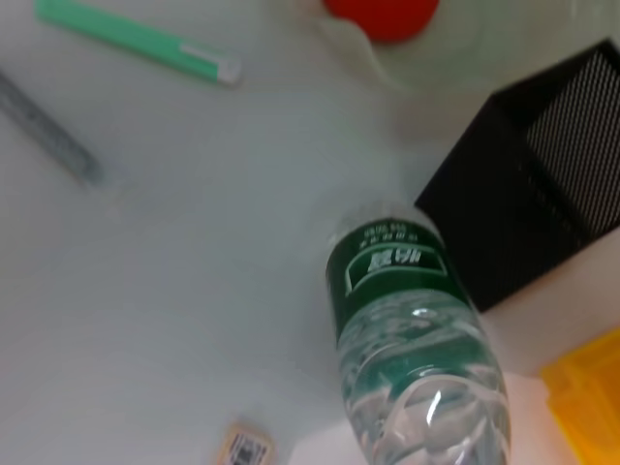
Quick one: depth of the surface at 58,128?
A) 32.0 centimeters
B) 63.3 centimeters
A) 32.0 centimeters
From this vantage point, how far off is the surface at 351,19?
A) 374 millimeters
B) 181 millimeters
A) 374 millimeters
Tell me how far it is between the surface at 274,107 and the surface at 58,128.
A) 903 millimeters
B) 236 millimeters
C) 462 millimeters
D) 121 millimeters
D) 121 millimeters
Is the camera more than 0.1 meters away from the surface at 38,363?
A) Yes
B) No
A) Yes
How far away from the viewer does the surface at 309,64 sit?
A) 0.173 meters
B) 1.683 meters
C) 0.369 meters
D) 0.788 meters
C) 0.369 meters
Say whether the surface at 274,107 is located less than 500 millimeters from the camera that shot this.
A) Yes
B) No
A) Yes
